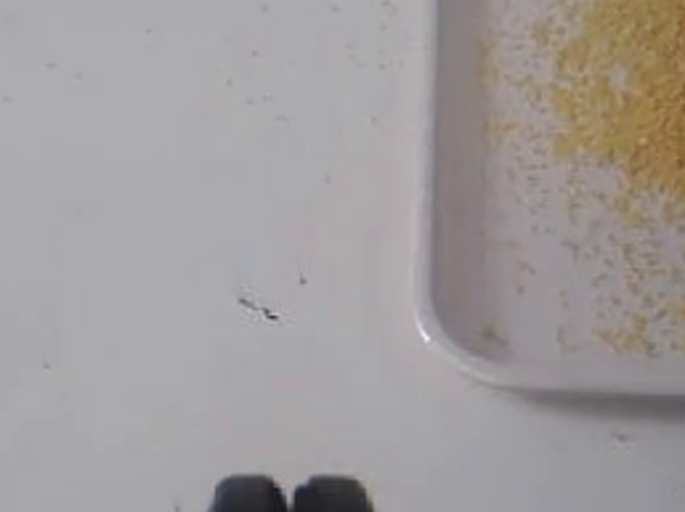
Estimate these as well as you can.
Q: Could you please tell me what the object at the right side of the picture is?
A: It is a white tray with fine yellow grains in it.
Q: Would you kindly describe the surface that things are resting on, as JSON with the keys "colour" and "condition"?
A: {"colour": "white", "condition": "marked with small dark specks"}
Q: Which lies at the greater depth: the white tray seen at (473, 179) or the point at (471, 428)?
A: The white tray seen at (473, 179) lies farther out.
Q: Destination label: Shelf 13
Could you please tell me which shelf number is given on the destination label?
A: The label gives shelf number 13.
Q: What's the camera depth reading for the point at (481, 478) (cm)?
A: Depth: 35.7 cm.
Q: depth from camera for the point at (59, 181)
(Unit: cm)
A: Roughly 43.4 cm from the viewpoint.
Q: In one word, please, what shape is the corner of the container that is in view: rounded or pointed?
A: Rounded
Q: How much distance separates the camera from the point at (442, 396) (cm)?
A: Somewhere near 37.4 cm.
